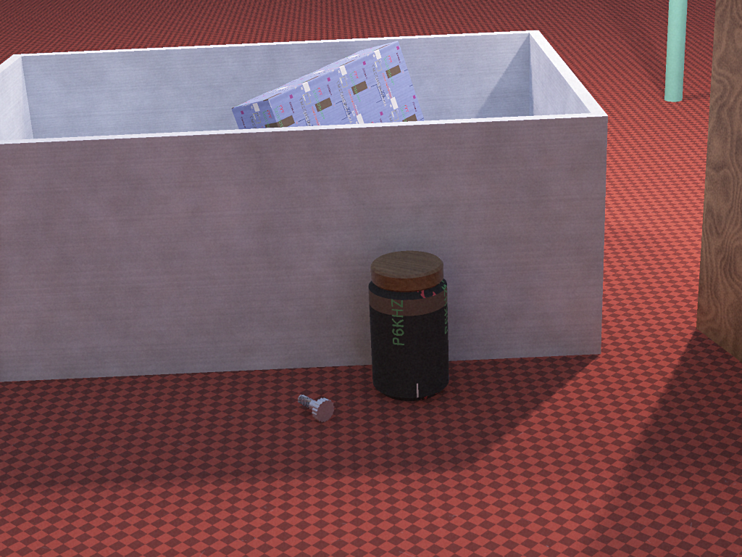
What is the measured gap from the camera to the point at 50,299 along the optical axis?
3.537ft

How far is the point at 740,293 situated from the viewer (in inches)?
41.92

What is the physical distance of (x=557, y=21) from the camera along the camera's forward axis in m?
2.673

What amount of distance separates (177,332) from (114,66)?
0.434 metres

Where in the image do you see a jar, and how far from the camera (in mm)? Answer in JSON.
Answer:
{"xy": [409, 325], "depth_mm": 1005}

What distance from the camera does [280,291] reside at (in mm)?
1079

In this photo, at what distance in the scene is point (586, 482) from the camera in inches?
35.62

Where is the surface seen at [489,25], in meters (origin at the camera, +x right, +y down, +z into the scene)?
(0.258, -0.552, 2.667)

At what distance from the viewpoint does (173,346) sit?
3.599 feet

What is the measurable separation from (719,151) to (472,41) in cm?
40.6

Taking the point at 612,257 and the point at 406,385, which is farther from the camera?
the point at 612,257

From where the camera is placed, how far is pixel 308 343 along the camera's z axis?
3.603 ft

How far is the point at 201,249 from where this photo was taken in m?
1.063

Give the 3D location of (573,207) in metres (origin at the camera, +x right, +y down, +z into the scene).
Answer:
(0.175, -0.061, 1.056)

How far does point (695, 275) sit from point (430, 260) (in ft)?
1.253

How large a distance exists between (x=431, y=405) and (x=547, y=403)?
0.097 m

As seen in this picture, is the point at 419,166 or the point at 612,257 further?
the point at 612,257

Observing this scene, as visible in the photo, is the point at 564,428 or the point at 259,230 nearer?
the point at 564,428
